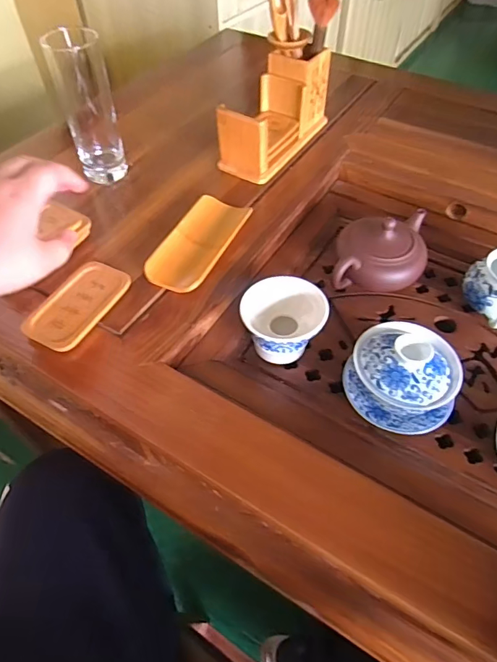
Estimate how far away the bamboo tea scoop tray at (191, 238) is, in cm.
50.5
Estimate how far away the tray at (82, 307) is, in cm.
44.8
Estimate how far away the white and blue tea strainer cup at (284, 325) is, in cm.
45.5
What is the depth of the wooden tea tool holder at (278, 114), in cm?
61.1
